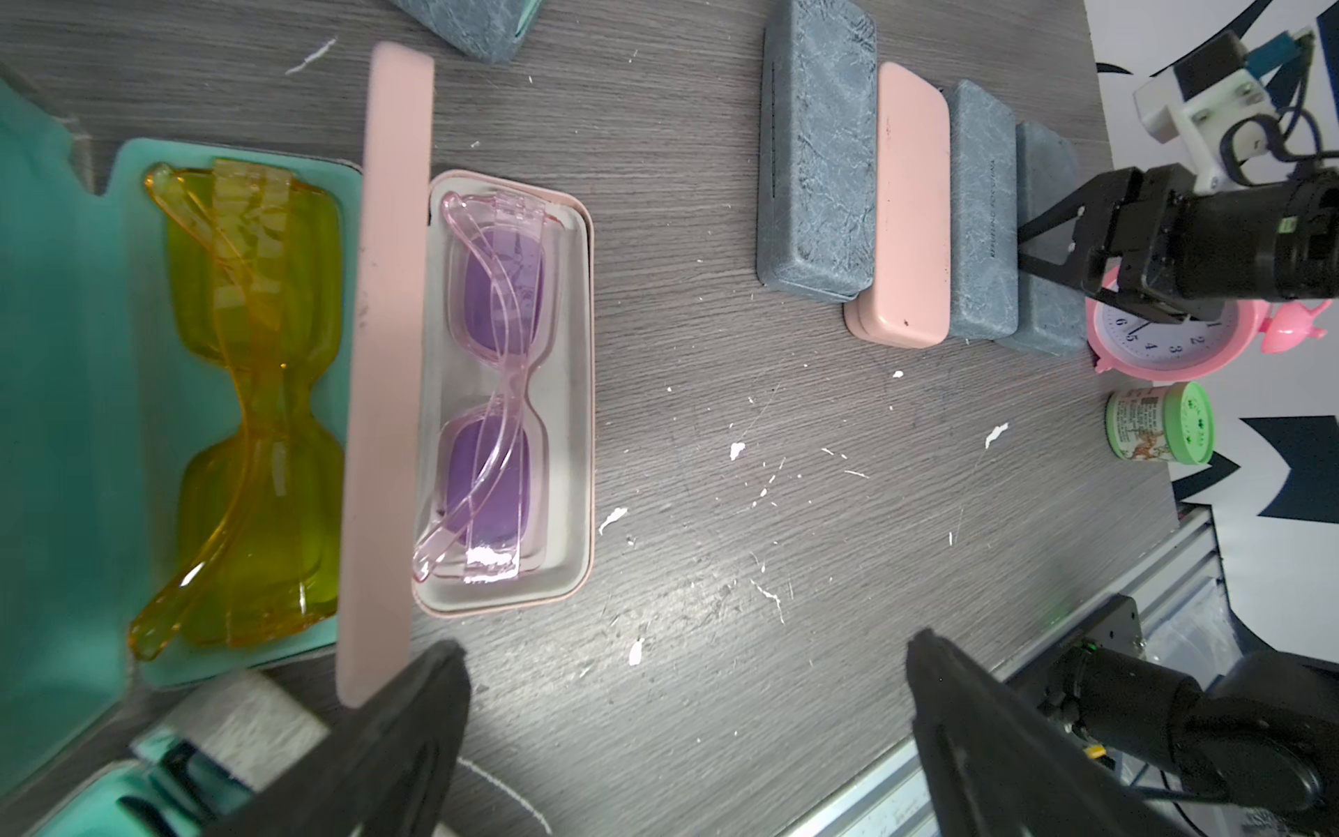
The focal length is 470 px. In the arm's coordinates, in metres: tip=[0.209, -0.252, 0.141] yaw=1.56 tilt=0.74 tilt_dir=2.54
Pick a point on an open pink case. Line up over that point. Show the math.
Open pink case: pixel (573, 434)
Going straight down, the gripper lands at: (555, 563)
Error right in the picture ~ 0.007 m
Error up in the picture ~ 0.052 m
Picture right, in the arm's axes = (cos(yaw), sin(yaw)) = (cos(1.56), sin(1.56)) = (0.011, 1.000)
Picture up, in the arm's axes = (-sin(yaw), cos(yaw)) = (-1.000, 0.011)
Move = error right * picture right + error up * picture up = 0.007 * (0.011, 1.000) + 0.052 * (-1.000, 0.011) = (-0.052, 0.008) m
Target = tip + move = (0.209, -0.252) + (-0.052, 0.008) = (0.157, -0.244) m
Length of the move = sqrt((-0.052)**2 + 0.008**2) = 0.053 m
Already lined up (within 0.02 m)? 0.053 >= 0.02, so no
